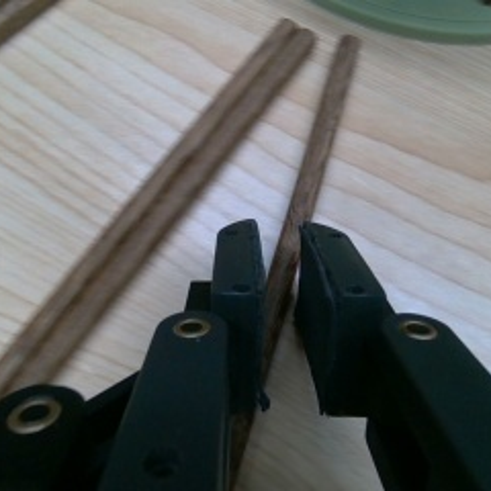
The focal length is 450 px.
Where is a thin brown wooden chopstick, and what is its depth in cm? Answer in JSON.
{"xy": [43, 346], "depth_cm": 10.3}
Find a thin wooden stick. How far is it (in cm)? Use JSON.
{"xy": [326, 123], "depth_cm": 13.6}
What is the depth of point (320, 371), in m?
0.080
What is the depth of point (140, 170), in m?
0.127
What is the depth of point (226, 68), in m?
0.144
